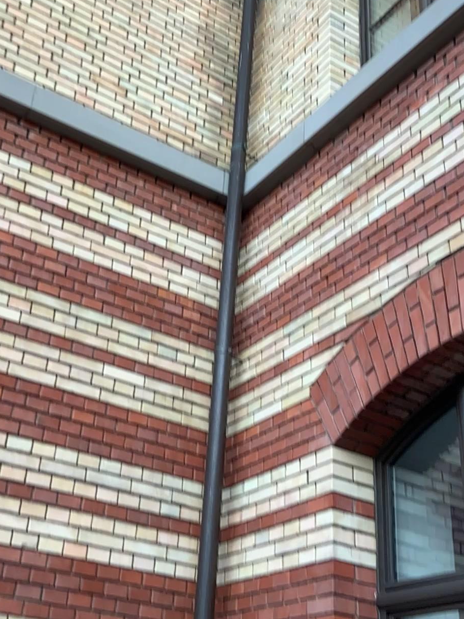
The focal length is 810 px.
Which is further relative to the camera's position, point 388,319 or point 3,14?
point 3,14

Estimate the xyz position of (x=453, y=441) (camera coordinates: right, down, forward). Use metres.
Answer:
(1.08, 0.64, 4.04)

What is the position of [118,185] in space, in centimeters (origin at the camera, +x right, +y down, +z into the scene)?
(-68, -74, 480)

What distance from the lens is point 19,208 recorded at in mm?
4353

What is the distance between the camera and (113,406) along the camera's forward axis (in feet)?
14.0

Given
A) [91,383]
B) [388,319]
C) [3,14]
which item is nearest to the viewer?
[388,319]

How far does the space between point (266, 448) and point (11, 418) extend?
1.28m

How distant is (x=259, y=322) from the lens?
15.4ft

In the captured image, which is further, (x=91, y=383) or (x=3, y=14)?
(x=3, y=14)

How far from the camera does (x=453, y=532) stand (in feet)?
12.7

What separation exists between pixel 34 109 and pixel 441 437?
286 centimetres

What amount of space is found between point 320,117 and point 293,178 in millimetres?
395

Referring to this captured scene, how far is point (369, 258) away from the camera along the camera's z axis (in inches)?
156

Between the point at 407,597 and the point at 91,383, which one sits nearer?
the point at 407,597

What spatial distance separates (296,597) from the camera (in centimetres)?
362

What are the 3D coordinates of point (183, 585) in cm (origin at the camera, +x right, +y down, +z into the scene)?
(-24, 136, 410)

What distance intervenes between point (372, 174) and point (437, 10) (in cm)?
86

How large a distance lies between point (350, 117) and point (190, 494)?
2251mm

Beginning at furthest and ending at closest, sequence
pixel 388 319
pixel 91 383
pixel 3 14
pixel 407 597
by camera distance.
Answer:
1. pixel 3 14
2. pixel 91 383
3. pixel 388 319
4. pixel 407 597

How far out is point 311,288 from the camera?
14.1ft

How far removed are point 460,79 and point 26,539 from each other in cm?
292

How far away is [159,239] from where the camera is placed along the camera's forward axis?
4.83 m

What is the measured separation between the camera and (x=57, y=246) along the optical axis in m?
4.41
